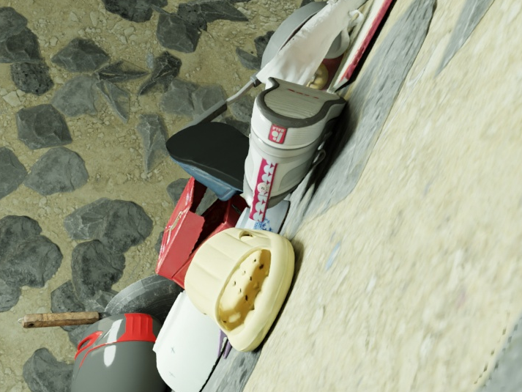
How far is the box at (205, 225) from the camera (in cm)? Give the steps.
Edges: (232, 196), (182, 286)
True span across the line of sight ≈ 15.2 cm
Apparent span = √((232 - 182)² + (286 - 196)²) = 103 px
Focal length ≈ 670 px
Distance from the camera = focal length · true span / apparent span = 670 · 15.2 / 103 = 98.9 cm
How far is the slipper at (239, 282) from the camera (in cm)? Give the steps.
Edges: (286, 237), (232, 346)
True span across the line of sight ≈ 12.5 cm
Apparent span = √((286 - 232)² + (346 - 237)²) = 122 px
Distance from the camera = focal length · true span / apparent span = 670 · 12.5 / 122 = 68.6 cm
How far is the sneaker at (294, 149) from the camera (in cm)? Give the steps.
Edges: (324, 90), (252, 221)
True span across the line of sight ≈ 17.3 cm
Apparent span = √((324 - 252)² + (221 - 90)²) = 149 px
Distance from the camera = focal length · true span / apparent span = 670 · 17.3 / 149 = 77.8 cm
